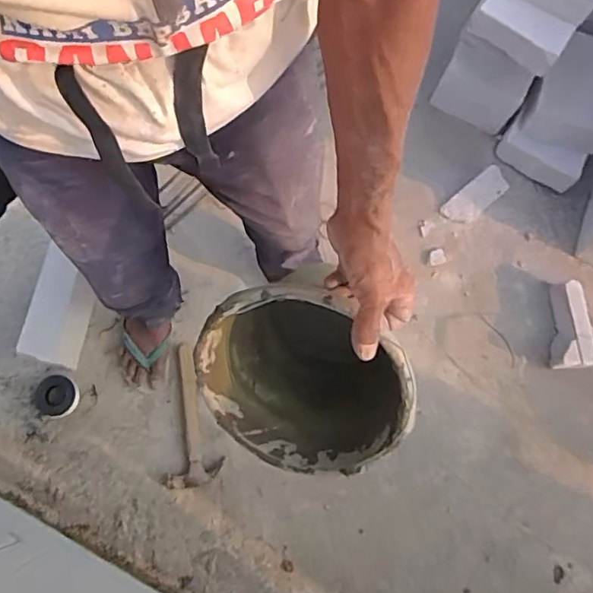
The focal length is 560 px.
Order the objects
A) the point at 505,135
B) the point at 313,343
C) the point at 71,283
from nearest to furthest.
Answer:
the point at 313,343
the point at 71,283
the point at 505,135

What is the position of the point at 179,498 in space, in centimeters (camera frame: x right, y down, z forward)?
(-24.6, 41.3, 119.6)

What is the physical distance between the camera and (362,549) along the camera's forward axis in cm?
123.5

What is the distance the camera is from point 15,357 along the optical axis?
1215 mm

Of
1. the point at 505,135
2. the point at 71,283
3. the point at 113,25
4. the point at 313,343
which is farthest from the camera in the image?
the point at 505,135

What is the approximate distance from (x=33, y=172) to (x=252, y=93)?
25.9cm

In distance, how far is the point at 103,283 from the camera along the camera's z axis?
0.80 meters

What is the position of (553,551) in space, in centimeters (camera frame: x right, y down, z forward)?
(52.2, 51.9, 127.9)

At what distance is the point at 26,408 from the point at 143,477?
0.29 m

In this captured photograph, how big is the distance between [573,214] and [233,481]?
1052 mm

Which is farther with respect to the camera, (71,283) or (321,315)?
(71,283)

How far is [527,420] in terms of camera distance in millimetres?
1345

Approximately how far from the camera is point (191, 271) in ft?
4.19

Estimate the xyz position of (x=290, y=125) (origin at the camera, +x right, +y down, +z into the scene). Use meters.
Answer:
(-0.007, -0.191, 0.612)

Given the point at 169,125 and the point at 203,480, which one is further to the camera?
the point at 203,480

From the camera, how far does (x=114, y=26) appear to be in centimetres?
33.4

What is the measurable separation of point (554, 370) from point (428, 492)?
0.41m

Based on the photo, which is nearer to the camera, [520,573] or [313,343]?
[313,343]

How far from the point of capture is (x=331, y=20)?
1.282ft

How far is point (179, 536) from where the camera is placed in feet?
3.94

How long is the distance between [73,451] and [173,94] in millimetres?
1014

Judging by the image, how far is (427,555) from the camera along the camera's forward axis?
1.25 m

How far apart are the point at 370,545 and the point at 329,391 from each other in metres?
0.58
